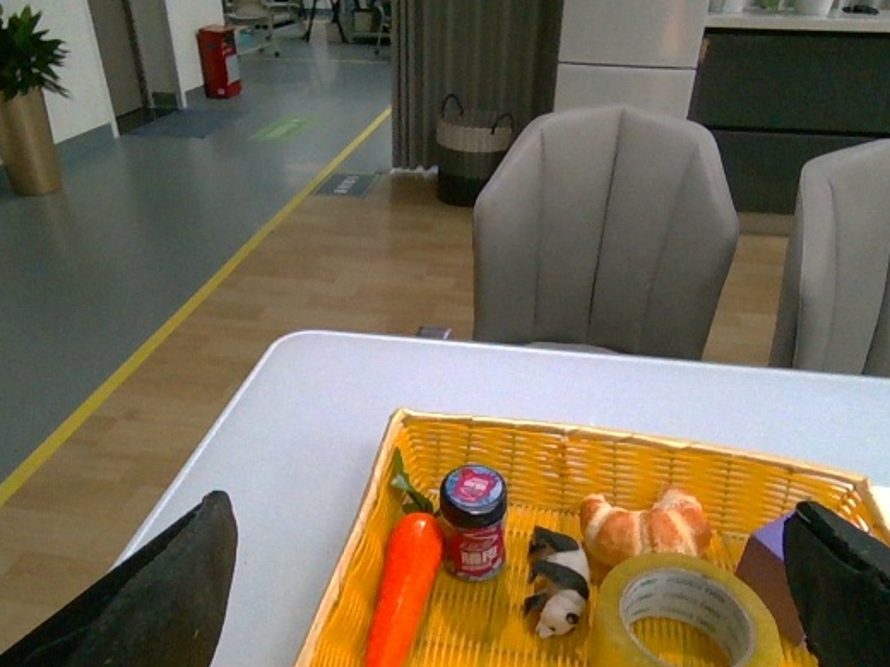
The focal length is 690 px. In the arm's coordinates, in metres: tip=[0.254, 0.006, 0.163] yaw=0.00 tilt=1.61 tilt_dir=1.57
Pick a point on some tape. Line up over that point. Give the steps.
Tape: pixel (685, 642)
Where the gripper would land: below the image
Gap right in the image ≈ 0.171 m
Gap up in the image ≈ 0.247 m
Image right, in the arm's axes = (cos(yaw), sin(yaw)) = (cos(0.00), sin(0.00)) = (1.000, 0.000)
Image up, in the arm's axes = (-sin(yaw), cos(yaw)) = (0.000, 1.000)
Move = gap right * image right + gap up * image up = 0.171 * (1.000, 0.000) + 0.247 * (0.000, 1.000) = (0.171, 0.247) m
Target = tip + move = (0.254, 0.006) + (0.171, 0.247) = (0.425, 0.253) m
Distance to move = sqrt(0.171^2 + 0.247^2) = 0.300 m
Lined up before the move (within 0.02 m)? 0.300 >= 0.02, so no
